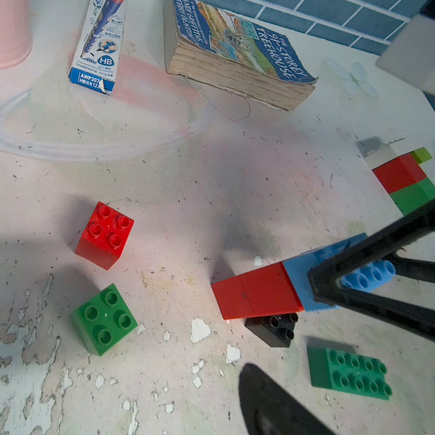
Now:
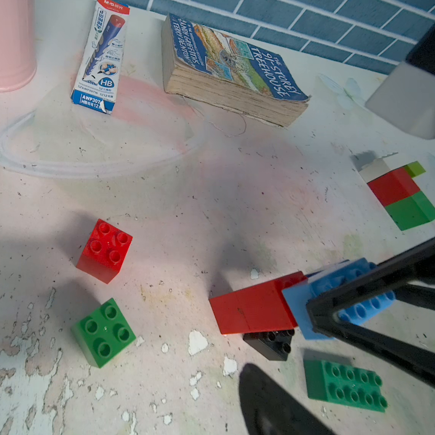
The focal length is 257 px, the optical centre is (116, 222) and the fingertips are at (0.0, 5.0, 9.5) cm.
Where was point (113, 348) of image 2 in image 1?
[114, 335]
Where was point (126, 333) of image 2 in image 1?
[128, 320]
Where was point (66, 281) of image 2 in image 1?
[64, 267]
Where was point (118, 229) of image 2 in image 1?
[118, 213]
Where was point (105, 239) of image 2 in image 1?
[105, 222]
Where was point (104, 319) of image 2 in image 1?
[104, 305]
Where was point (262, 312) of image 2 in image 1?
[266, 296]
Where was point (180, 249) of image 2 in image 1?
[183, 235]
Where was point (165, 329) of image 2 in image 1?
[166, 317]
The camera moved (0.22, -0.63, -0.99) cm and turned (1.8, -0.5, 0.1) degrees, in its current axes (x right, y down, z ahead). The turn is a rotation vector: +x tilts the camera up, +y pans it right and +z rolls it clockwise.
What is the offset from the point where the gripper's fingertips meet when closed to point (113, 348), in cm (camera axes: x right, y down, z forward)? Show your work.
Same point in image 1: (114, 335)
Lens distortion: small
Without the rotation = (114, 335) rotated by (-1.8, 0.5, -0.1) degrees = (116, 345)
Shift in x = 116 - 113 = 3 px, too small to triangulate
Depth by eye ≈ 17.5 cm
Right of the camera ≈ -0.2 cm
Down from the camera ≈ 8.0 cm
From the fingertips = (right, down, depth) - fingertips = (-0.2, 8.0, 17.5) - (0.0, 5.0, 9.5) = (-0.2, 3.0, 8.0) cm
Between the fingers? no
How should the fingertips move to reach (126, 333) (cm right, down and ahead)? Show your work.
Same point in image 1: (128, 320)
Lens distortion: small
Without the rotation = (128, 320) rotated by (-1.8, 0.5, -0.1) degrees = (131, 329)
Shift in x = 131 - 126 = 5 px, too small to triangulate
Depth by eye ≈ 17.9 cm
Right of the camera ≈ 0.7 cm
Down from the camera ≈ 7.2 cm
From the fingertips = (right, down, depth) - fingertips = (0.7, 7.2, 17.9) - (0.0, 5.0, 9.5) = (0.7, 2.2, 8.4) cm
Between the fingers? no
